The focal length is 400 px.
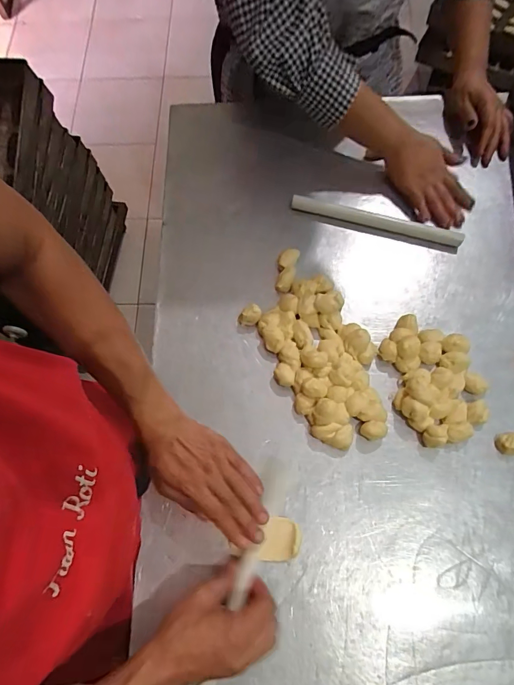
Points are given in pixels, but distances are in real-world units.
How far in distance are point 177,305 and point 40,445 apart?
14.68 inches

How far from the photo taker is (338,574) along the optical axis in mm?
453

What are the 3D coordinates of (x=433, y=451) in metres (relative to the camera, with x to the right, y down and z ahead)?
(0.239, 0.152, 0.512)

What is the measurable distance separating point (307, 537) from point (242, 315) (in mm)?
317

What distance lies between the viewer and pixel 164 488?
0.47 metres

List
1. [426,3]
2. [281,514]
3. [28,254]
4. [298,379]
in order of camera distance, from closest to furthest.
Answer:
[28,254], [281,514], [298,379], [426,3]

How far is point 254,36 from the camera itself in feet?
1.98

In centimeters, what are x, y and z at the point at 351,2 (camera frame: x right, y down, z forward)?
(14.1, -49.0, 65.9)

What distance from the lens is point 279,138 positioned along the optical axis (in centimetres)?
73.2

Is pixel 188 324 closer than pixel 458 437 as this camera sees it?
No

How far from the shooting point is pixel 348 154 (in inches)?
28.35

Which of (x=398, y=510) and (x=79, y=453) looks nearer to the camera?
(x=79, y=453)

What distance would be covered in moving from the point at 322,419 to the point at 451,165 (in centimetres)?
49.1

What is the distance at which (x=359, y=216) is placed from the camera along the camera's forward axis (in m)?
0.66

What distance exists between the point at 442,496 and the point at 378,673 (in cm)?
22.3

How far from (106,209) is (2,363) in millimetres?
1467

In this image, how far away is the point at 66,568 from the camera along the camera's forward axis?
0.27m

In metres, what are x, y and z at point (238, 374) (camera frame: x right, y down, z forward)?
(-0.025, 0.052, 0.578)

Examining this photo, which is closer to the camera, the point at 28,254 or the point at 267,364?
the point at 28,254

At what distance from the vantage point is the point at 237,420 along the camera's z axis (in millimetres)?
548

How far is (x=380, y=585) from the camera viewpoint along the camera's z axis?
1.463 feet

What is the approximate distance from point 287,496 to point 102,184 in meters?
1.43

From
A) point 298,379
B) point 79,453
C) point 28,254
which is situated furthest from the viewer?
point 298,379
